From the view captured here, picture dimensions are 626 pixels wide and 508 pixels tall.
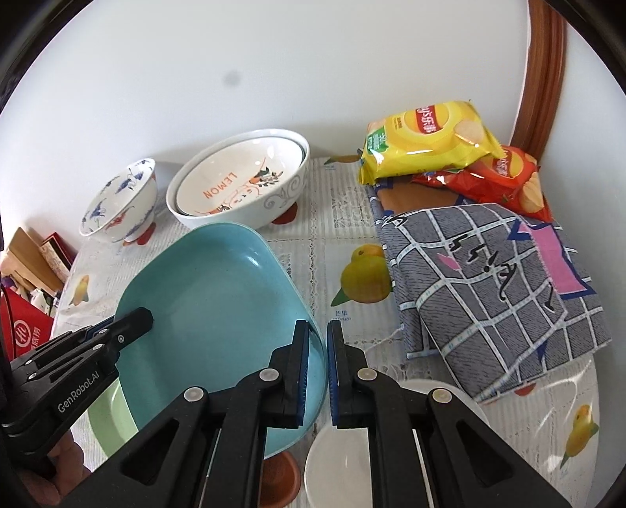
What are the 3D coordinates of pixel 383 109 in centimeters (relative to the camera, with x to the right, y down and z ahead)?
(11.3, -23.7, 33.4)

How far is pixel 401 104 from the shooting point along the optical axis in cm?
32.5

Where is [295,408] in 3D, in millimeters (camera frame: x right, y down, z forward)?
(-5, 47, 63)

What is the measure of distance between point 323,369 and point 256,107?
37.6 centimetres

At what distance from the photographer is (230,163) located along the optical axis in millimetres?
350

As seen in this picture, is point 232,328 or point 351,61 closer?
point 232,328

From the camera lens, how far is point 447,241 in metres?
0.204

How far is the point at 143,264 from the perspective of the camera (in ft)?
0.982

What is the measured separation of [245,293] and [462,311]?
14.7 centimetres

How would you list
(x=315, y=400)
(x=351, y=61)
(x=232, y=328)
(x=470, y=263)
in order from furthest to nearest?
1. (x=351, y=61)
2. (x=470, y=263)
3. (x=232, y=328)
4. (x=315, y=400)

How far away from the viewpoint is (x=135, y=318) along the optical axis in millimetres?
129

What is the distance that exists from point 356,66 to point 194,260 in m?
0.344

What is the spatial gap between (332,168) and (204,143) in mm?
229

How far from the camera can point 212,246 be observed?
0.504 feet

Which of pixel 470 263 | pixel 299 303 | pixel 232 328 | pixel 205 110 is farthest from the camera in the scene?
pixel 205 110

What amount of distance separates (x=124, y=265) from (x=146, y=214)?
92mm

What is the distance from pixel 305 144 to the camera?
0.937ft

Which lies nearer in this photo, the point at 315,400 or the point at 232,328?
the point at 315,400

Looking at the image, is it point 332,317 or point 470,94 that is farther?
point 470,94

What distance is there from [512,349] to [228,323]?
221 millimetres

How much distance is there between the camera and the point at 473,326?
0.131 meters

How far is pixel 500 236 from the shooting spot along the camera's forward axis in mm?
189

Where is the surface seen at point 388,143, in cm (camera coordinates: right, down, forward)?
(9.1, -13.7, 26.6)
